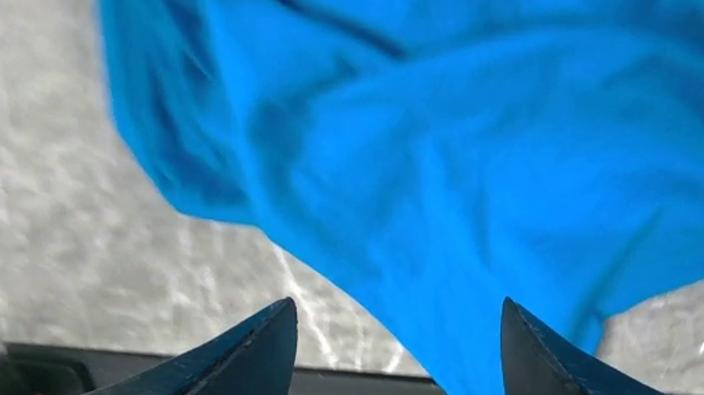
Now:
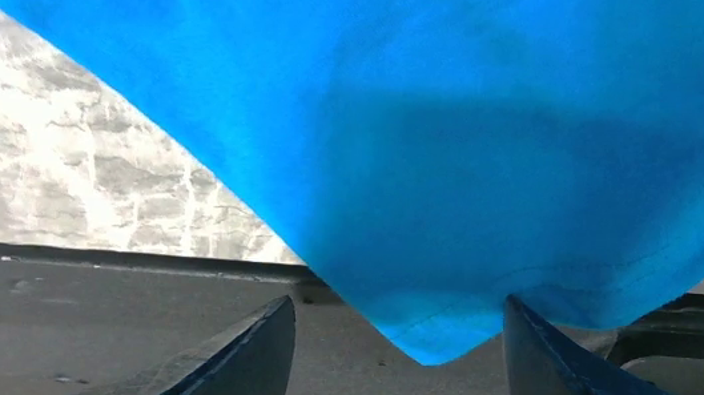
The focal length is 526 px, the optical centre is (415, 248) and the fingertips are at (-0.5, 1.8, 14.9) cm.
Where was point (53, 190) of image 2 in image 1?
[310, 338]
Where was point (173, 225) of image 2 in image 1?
[353, 353]
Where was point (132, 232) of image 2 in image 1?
[337, 358]
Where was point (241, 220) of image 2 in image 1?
[381, 350]
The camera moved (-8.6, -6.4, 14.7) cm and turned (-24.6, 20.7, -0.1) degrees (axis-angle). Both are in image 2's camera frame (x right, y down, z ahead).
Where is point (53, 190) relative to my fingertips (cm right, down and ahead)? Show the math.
Match in image 1: (310, 338)
Lens distortion: small
Corrected for the turn = (310, 338) rotated by (24.6, -20.7, 0.1) degrees = (78, 101)
Shift in y = 101 − 190 = -89 px
Pixels from centre = 101 − 248 = -147 px
Depth = (focal length × move down − pixels from centre × move ahead) / shift = (526 × (-6.4) − (-147) × 14.7) / (-89) = (-3366.4 − (-2160.9)) / (-89) = -1205.5 / (-89) = 13.5 cm
Right of the camera = (x − centre x) × depth / focal length = (53 − 415) × 13.5 / 526 = -9.3 cm
Down from the camera = (y − centre y) × depth / focal length = (190 − 248) × 13.5 / 526 = -1.5 cm
Offset = (right, down, depth) − fingertips = (-9.3, -1.5, 13.5) − (-0.5, 1.8, 14.9) = (-8.8, -3.3, -1.4) cm
Would closing now pinch that exact spot? no
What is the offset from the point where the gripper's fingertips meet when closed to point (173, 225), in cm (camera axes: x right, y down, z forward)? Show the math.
Match in image 1: (353, 353)
Lens distortion: small
Corrected for the turn = (353, 353) rotated by (24.6, -20.7, 0.1) degrees = (138, 119)
Shift in y = 119 − 225 = -106 px
Pixels from centre = 119 − 248 = -129 px
Depth = (focal length × move down − pixels from centre × move ahead) / shift = (526 × (-6.4) − (-129) × 14.7) / (-106) = (-3366.4 − (-1896.3)) / (-106) = -1470.1 / (-106) = 13.9 cm
Right of the camera = (x − centre x) × depth / focal length = (173 − 415) × 13.9 / 526 = -6.4 cm
Down from the camera = (y − centre y) × depth / focal length = (225 − 248) × 13.9 / 526 = -0.6 cm
Offset = (right, down, depth) − fingertips = (-6.4, -0.6, 13.9) − (-0.5, 1.8, 14.9) = (-5.9, -2.4, -1.0) cm
Would closing now pinch that exact spot? no
